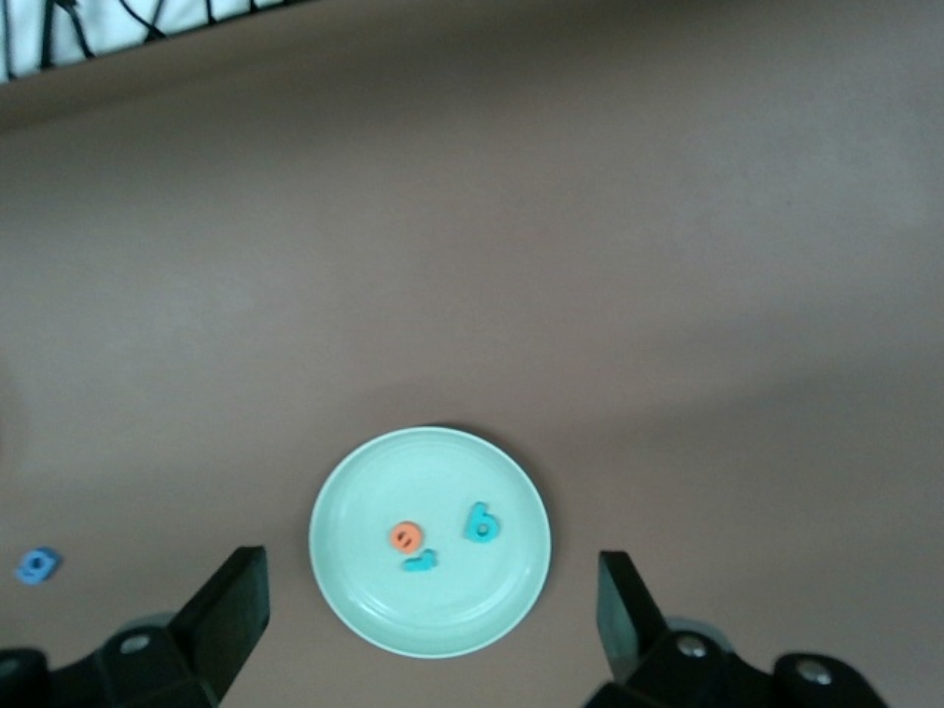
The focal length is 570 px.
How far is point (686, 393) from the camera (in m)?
0.478
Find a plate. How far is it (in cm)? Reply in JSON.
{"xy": [431, 530], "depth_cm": 49.1}
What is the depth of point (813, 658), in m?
0.098
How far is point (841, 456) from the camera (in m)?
0.479
